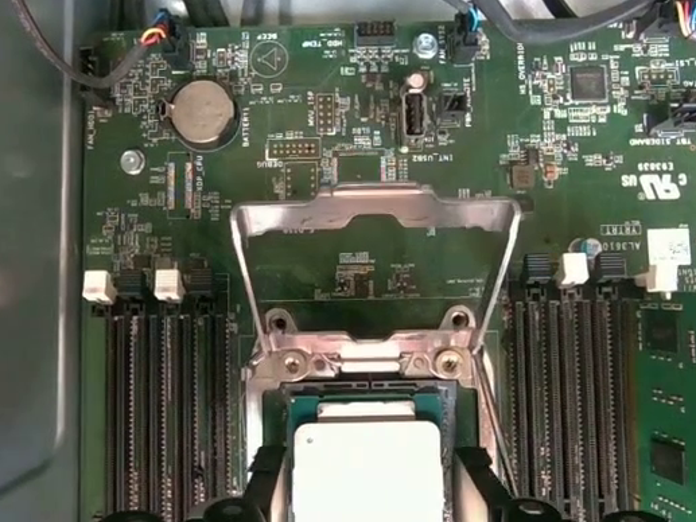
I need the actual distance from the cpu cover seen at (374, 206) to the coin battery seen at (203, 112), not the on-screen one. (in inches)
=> 2.4 inches
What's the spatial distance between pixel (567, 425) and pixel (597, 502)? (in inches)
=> 0.9 inches
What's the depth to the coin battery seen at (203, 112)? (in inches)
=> 6.5 inches
